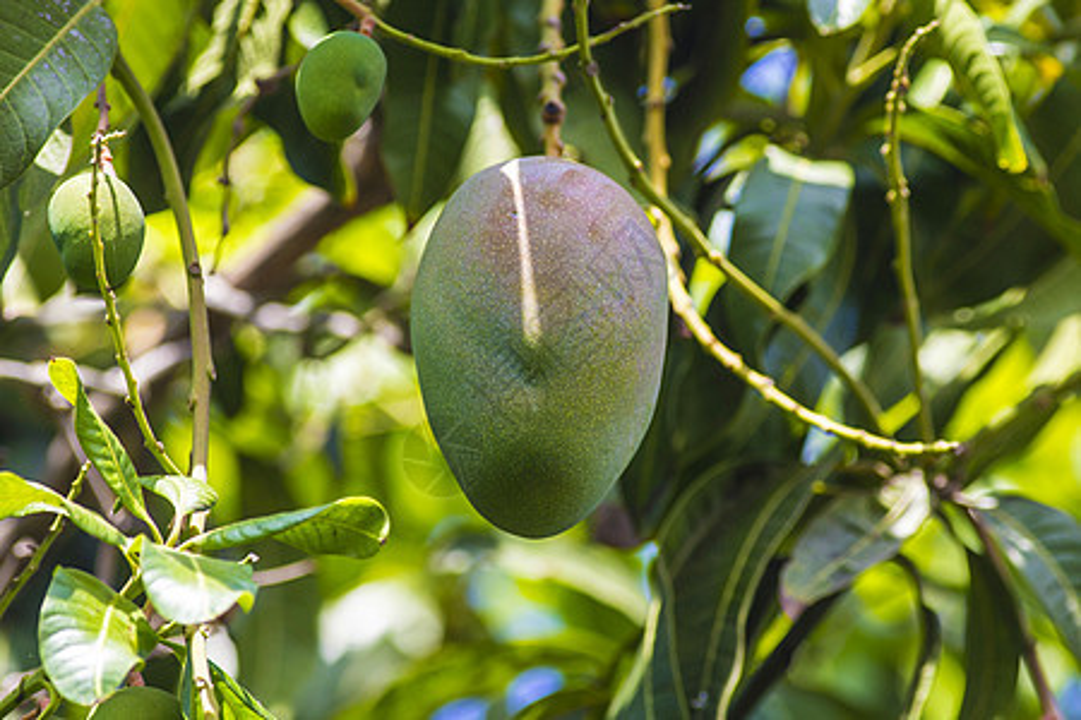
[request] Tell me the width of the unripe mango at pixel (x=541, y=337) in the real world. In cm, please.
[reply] about 7.1 cm
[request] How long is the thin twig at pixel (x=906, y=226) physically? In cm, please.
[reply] about 13.7 cm
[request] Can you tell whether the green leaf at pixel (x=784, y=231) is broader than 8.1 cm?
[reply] no
